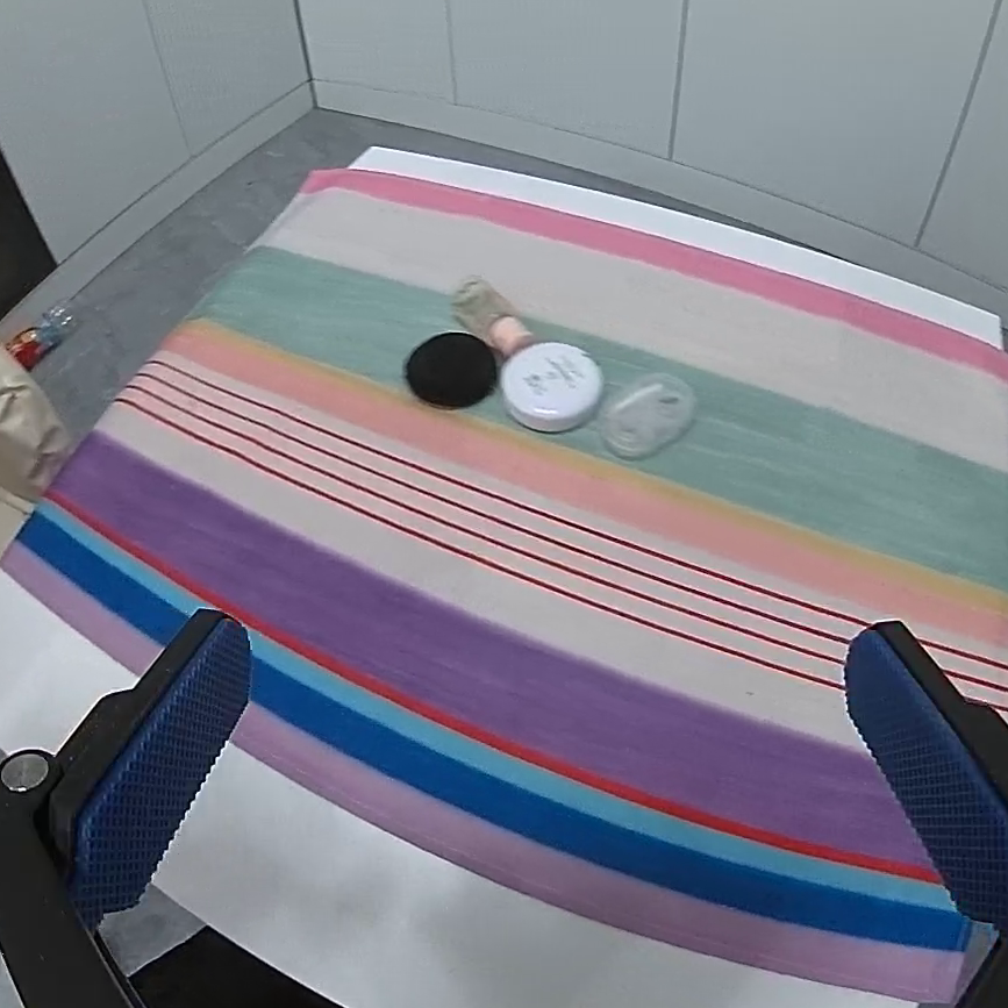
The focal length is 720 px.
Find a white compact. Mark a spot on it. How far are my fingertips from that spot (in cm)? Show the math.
Where the fingertips would meet: at (550, 613), depth ≈ 12.9 cm
White compact: at (550, 388), depth ≈ 40.0 cm
Forward = object depth − fingertip depth = 40.0 − 12.9 = 27.1 cm
Right of the fingertips ≈ 0.2 cm
Down from the fingertips ≈ -5.2 cm
Total distance = √(forward² + right² + down²) = √(27.1² + 0.2² + (-5.2)²) = 27.6 cm
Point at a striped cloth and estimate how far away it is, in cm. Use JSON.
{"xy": [563, 666], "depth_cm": 31.9}
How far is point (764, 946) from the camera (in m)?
0.233
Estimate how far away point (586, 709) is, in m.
0.305
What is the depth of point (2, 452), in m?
0.381
